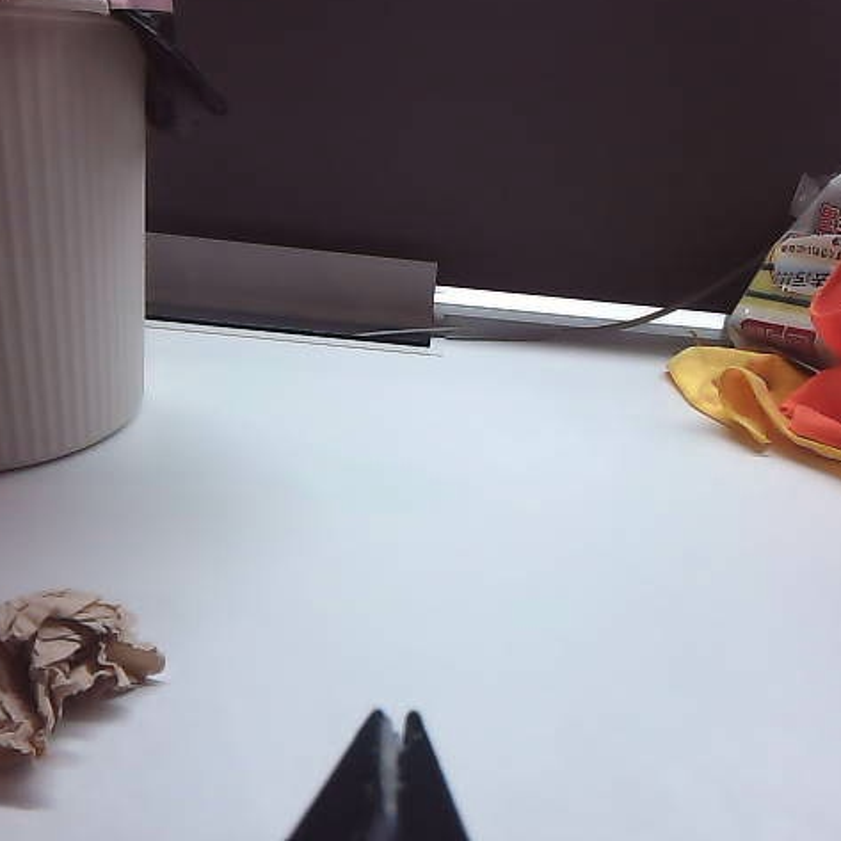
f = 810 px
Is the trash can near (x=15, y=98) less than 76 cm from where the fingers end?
yes

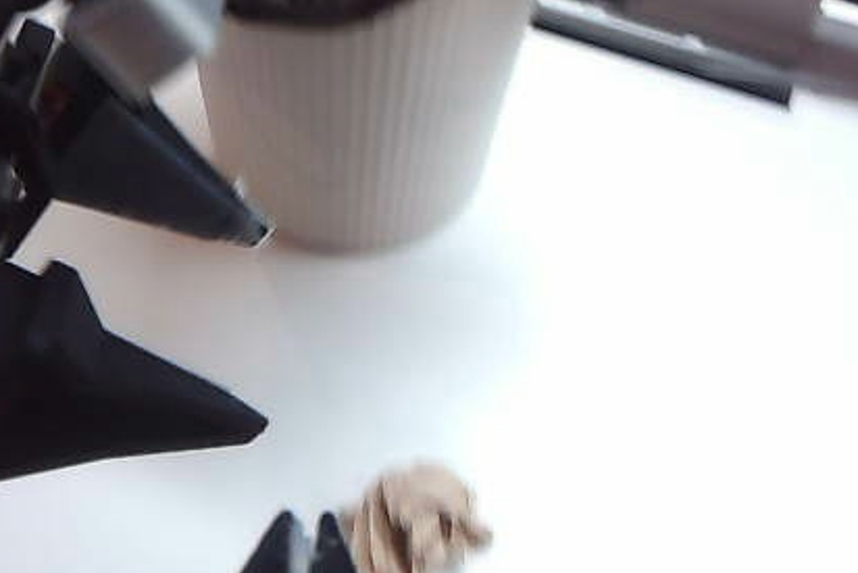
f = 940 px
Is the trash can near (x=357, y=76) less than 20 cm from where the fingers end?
no

